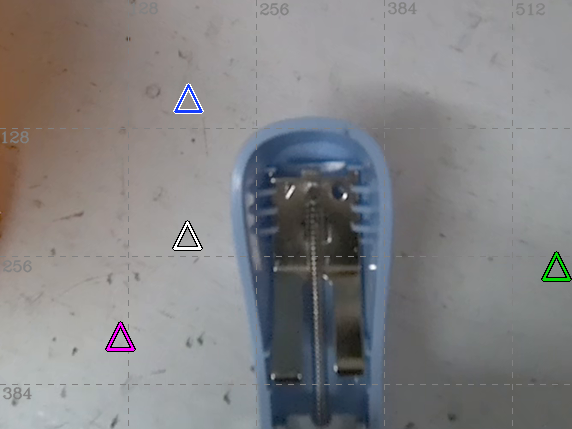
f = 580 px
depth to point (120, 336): 13.4 cm
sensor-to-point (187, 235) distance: 13.5 cm
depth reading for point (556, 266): 12.6 cm
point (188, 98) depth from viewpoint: 14.1 cm
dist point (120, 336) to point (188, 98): 5.4 cm
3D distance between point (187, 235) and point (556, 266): 8.3 cm
